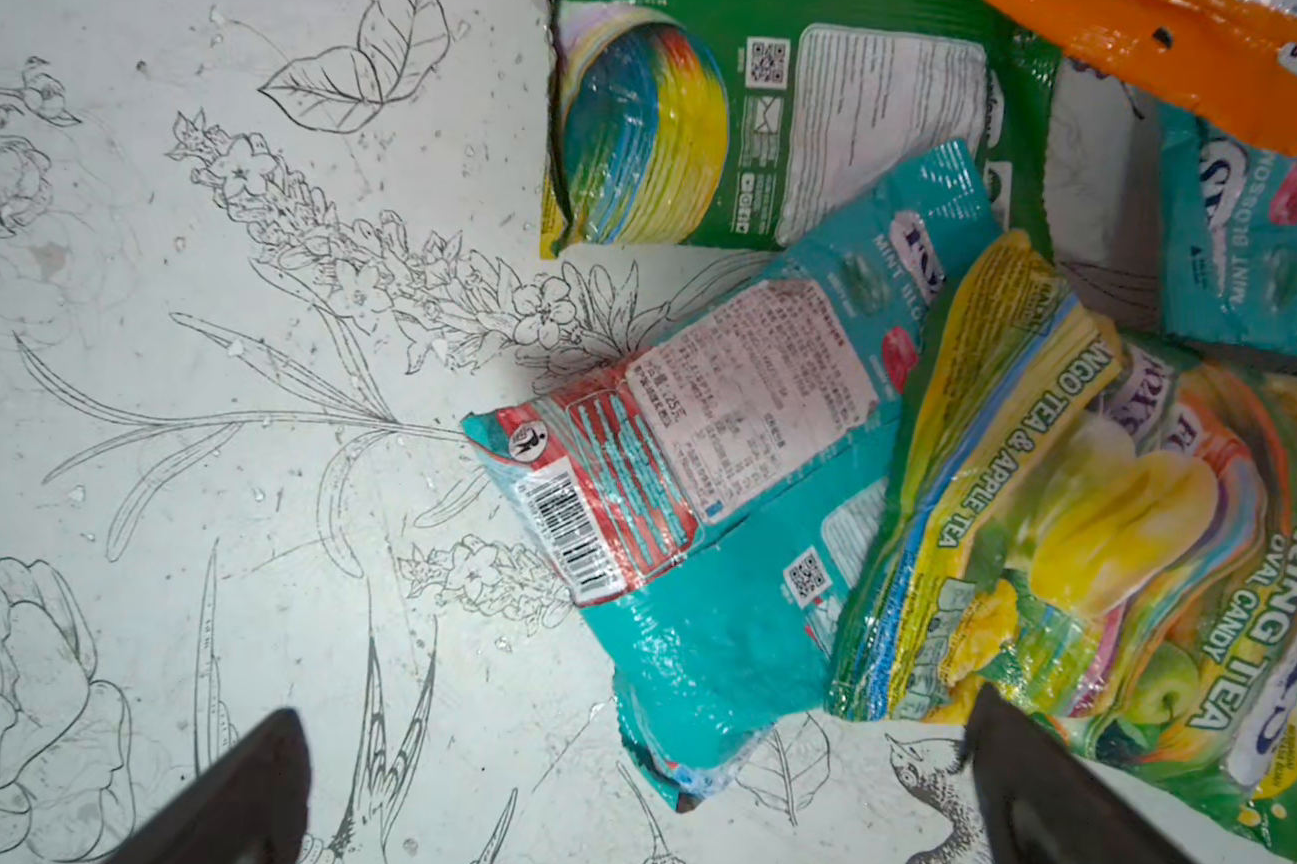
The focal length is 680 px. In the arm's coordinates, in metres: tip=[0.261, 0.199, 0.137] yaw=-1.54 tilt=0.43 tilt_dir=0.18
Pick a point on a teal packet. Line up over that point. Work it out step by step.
Teal packet: at (691, 475)
Spot straight below the gripper: (650, 553)
Gap right in the image ≈ 0.012 m
Gap up in the image ≈ 0.020 m
Image right, in the arm's axes = (cos(yaw), sin(yaw)) = (cos(-1.54), sin(-1.54)) = (0.031, -1.000)
Image up, in the arm's axes = (-sin(yaw), cos(yaw)) = (1.000, 0.031)
Move = gap right · image right + gap up · image up = 0.012 · (0.031, -1.000) + 0.020 · (1.000, 0.031) = (0.020, -0.011) m
Goal = tip + move = (0.261, 0.199) + (0.020, -0.011) = (0.281, 0.188) m
Distance to move = √(0.020² + (-0.011)²) = 0.023 m
Already lined up (within 0.02 m)? 0.023 ≥ 0.02, so no
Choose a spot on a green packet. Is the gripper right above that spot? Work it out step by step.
Green packet: at (1158, 550)
Spot straight below the gripper: (650, 553)
Gap right in the image ≈ 0.134 m
Gap up in the image ≈ 0.001 m
Image right, in the arm's axes = (cos(yaw), sin(yaw)) = (cos(-1.54), sin(-1.54)) = (0.031, -1.000)
Image up, in the arm's axes = (-sin(yaw), cos(yaw)) = (1.000, 0.031)
Move = gap right · image right + gap up · image up = 0.134 · (0.031, -1.000) + 0.001 · (1.000, 0.031) = (0.005, -0.134) m
Goal = tip + move = (0.261, 0.199) + (0.005, -0.134) = (0.266, 0.065) m
Distance to move = √(0.005² + (-0.134)²) = 0.134 m
Lined up (within 0.02 m)? 0.134 ≥ 0.02, so no
